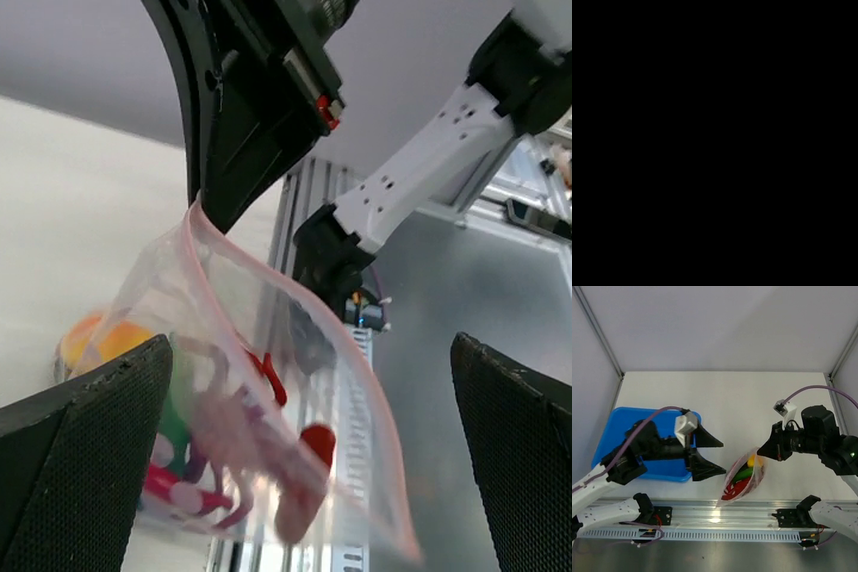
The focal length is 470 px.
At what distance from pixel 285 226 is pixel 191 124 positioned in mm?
481

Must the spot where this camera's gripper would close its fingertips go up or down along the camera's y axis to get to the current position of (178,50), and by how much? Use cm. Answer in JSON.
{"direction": "up", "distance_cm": 13.0}

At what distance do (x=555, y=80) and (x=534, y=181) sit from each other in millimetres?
661

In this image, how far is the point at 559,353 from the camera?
2.261 feet

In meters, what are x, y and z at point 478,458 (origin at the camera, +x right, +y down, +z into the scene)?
(0.052, 0.047, 0.123)

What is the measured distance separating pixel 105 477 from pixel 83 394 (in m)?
0.021

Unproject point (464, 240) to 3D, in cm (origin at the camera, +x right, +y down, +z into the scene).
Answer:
(31.2, -7.8, 79.5)

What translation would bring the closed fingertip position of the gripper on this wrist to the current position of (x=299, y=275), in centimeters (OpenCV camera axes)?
(1.1, -3.2, 45.0)

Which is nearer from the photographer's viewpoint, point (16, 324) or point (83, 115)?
point (16, 324)

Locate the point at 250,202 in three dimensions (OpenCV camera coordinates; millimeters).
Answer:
(-20, -46, 260)

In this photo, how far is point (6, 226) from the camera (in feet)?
1.933

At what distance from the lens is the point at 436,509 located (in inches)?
19.62

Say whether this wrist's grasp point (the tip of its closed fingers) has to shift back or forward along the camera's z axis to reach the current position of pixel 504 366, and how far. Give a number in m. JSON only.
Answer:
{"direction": "back", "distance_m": 0.039}

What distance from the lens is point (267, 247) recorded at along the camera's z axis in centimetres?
67.8

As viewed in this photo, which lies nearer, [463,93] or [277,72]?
[277,72]

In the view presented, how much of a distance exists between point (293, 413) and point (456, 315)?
1.017 ft

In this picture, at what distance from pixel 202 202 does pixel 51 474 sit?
0.178m

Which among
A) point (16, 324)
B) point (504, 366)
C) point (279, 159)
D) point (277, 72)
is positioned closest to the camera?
point (504, 366)

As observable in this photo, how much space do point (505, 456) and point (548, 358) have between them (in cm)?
67.3

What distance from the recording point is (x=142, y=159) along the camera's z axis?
72.0 centimetres

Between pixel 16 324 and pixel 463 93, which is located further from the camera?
pixel 16 324

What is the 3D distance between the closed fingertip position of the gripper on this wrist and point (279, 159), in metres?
0.140

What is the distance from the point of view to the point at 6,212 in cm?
60.1

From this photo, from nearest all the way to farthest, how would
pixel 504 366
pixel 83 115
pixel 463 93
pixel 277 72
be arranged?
pixel 504 366, pixel 277 72, pixel 463 93, pixel 83 115

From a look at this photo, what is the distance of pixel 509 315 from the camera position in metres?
0.713

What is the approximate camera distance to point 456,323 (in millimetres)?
674

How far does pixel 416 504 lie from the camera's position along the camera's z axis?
49.6 centimetres
